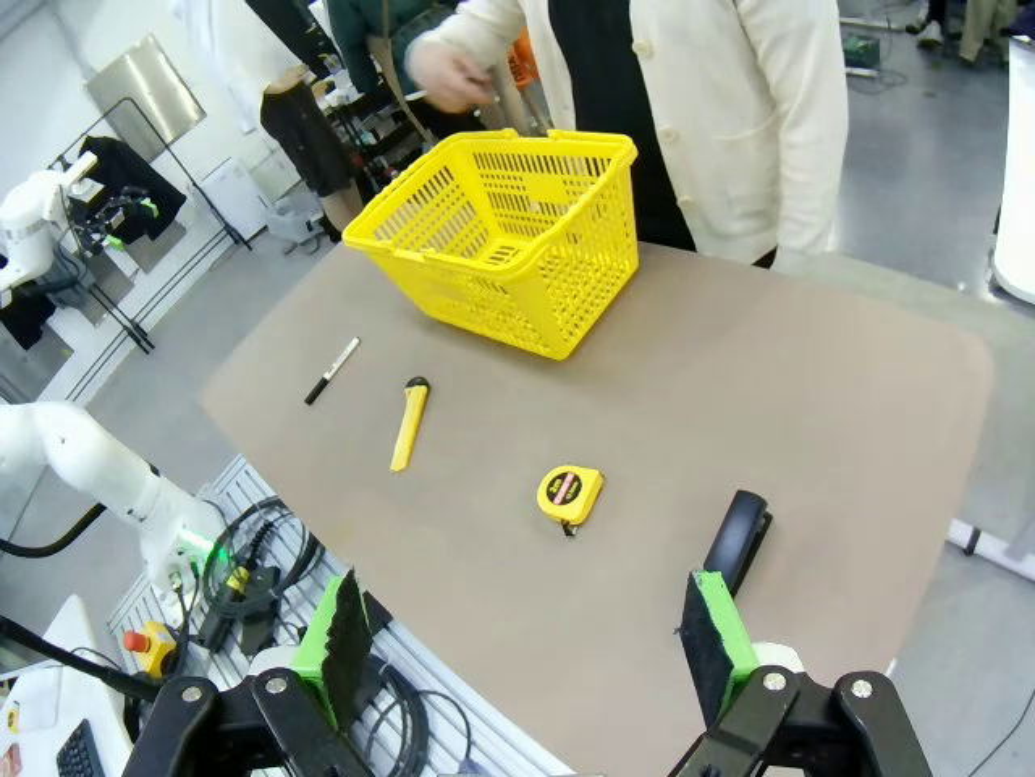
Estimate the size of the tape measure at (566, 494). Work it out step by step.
Actual size ~ 5.9 cm
Endpoints: (554, 519), (580, 467)
Apparent size = sqrt((580 - 554)**2 + (519 - 467)**2) = 58 px
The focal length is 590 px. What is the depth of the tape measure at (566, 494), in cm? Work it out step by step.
Depth = focal length * actual size / apparent size = 590 * 5.9 / 58 = 60.0 cm
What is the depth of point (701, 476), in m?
0.568
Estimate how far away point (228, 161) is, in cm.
356.5
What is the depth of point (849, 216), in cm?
181.3
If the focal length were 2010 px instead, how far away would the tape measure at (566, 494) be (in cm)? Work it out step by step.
Depth = focal length * actual size / apparent size = 2010 * 5.9 / 58 = 204.5 cm
